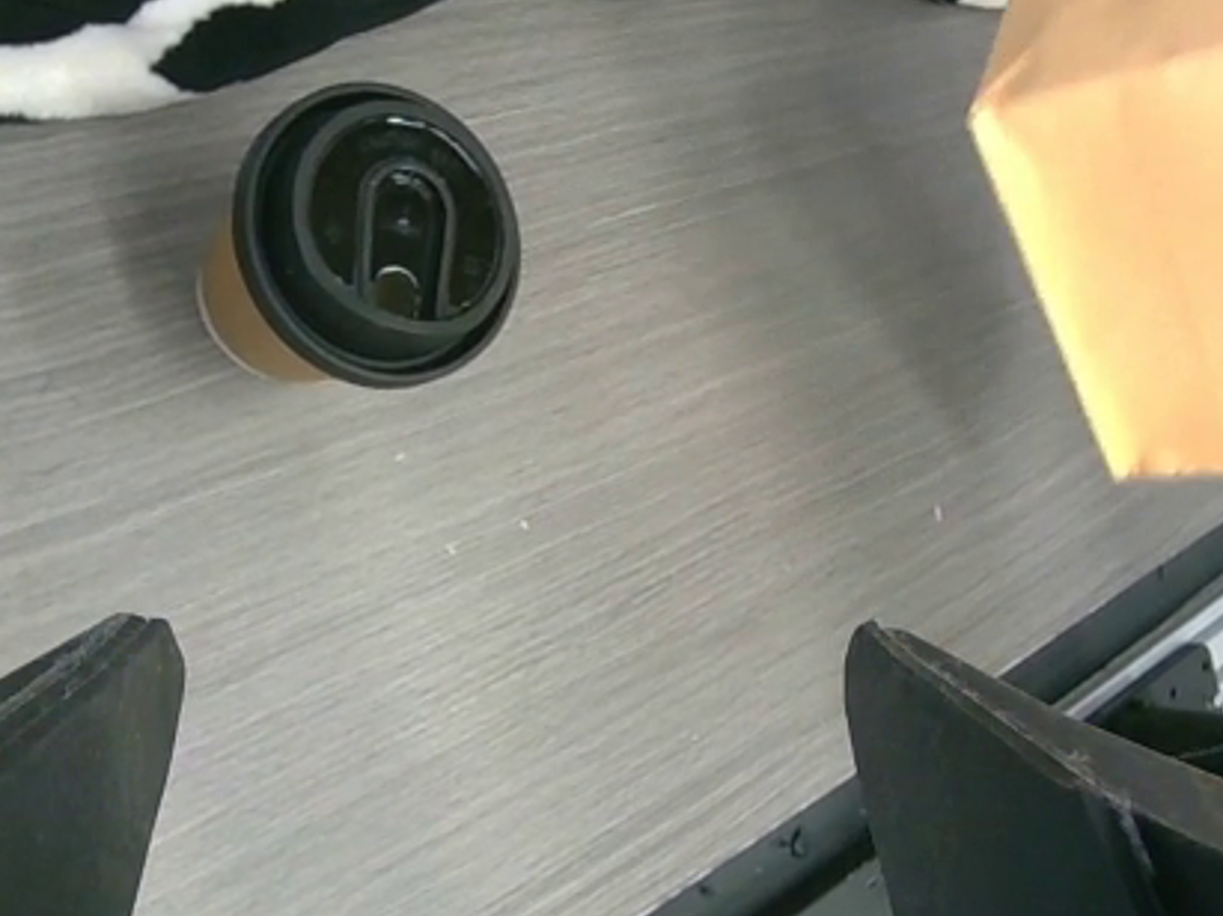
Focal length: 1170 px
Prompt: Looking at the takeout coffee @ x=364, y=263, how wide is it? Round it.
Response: About 8 centimeters, judging by the image.

